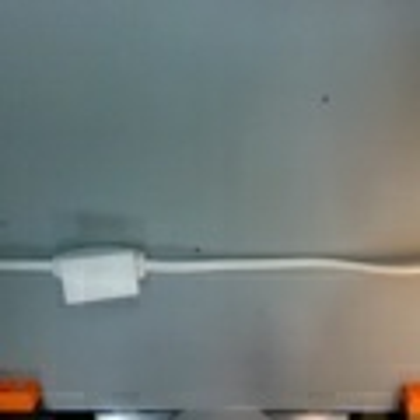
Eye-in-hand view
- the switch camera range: 12.9 inches.
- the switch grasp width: 1.3 inches.
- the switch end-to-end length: 2.1 inches.
